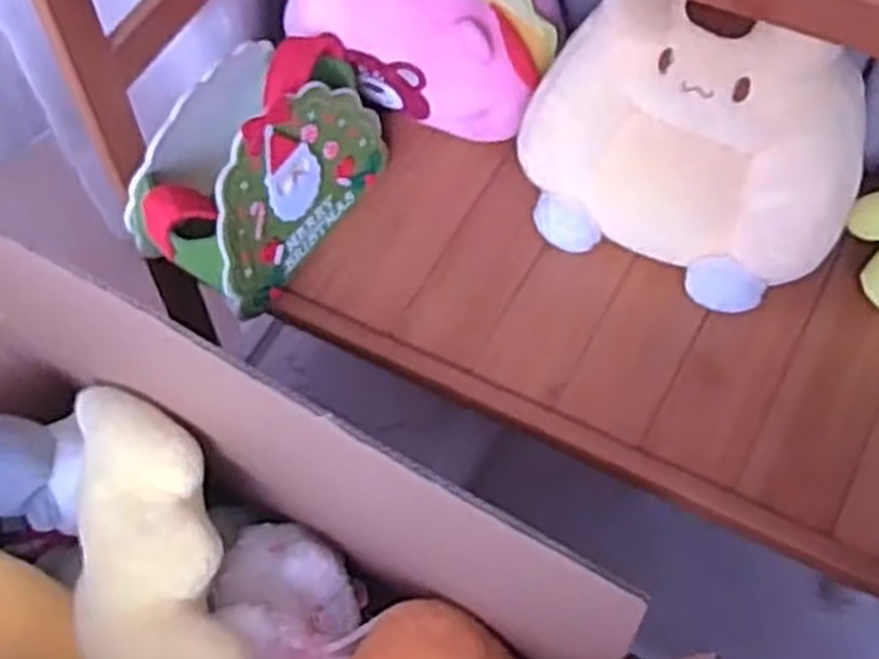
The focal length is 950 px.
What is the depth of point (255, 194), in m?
0.572
